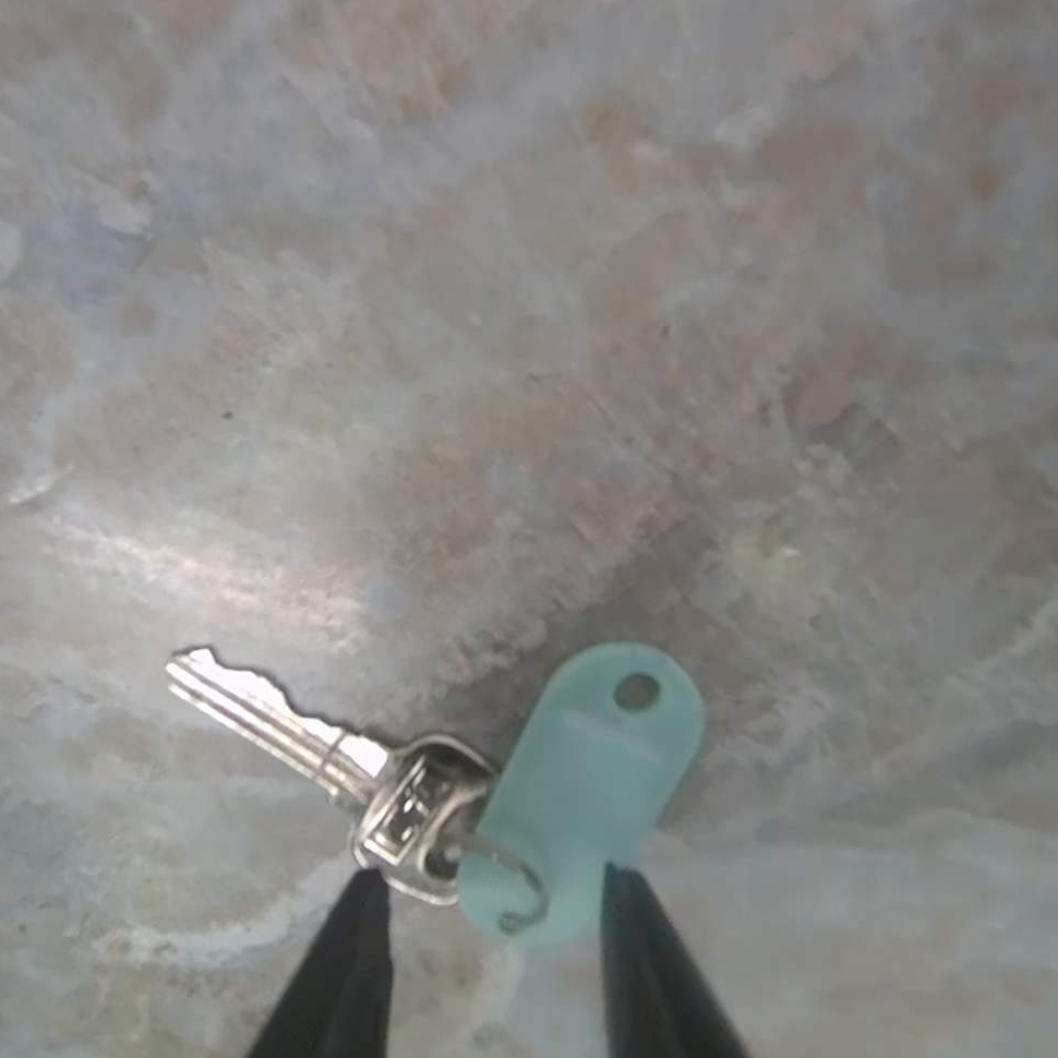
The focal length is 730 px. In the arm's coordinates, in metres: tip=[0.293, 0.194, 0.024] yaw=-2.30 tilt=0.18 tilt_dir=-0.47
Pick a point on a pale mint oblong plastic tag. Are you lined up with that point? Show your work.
Pale mint oblong plastic tag: at (592, 769)
Where the gripper would land: (514, 849)
Offset right in the picture ≈ 0.011 m
Offset up in the picture ≈ 0.013 m
Picture right, in the arm's axes = (cos(yaw), sin(yaw)) = (cos(-2.30), sin(-2.30)) = (-0.666, -0.746)
Picture up, in the arm's axes = (-sin(yaw), cos(yaw)) = (0.746, -0.666)
Move = offset right × picture right + offset up × picture up = 0.011 × (-0.666, -0.746) + 0.013 × (0.746, -0.666) = (0.002, -0.017) m
Goal = tip + move = (0.293, 0.194) + (0.002, -0.017) = (0.295, 0.177) m
Length of the move = √(0.002² + (-0.017)²) = 0.017 m
Lined up (within 0.02 m)? 0.017 < 0.02, so yes
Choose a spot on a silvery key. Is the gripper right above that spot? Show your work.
Silvery key: at (296, 735)
Where the gripper would land: (514, 849)
Offset right in the picture ≈ -0.032 m
Offset up in the picture ≈ 0.015 m
Picture right, in the arm's axes = (cos(yaw), sin(yaw)) = (cos(-2.30), sin(-2.30)) = (-0.666, -0.746)
Picture up, in the arm's axes = (-sin(yaw), cos(yaw)) = (0.746, -0.666)
Move = offset right × picture right + offset up × picture up = -0.032 × (-0.666, -0.746) + 0.015 × (0.746, -0.666) = (0.033, 0.014) m
Goal = tip + move = (0.293, 0.194) + (0.033, 0.014) = (0.326, 0.208) m
Length of the move = √(0.033² + 0.014²) = 0.036 m
Lined up (within 0.02 m)? 0.036 ≥ 0.02, so no
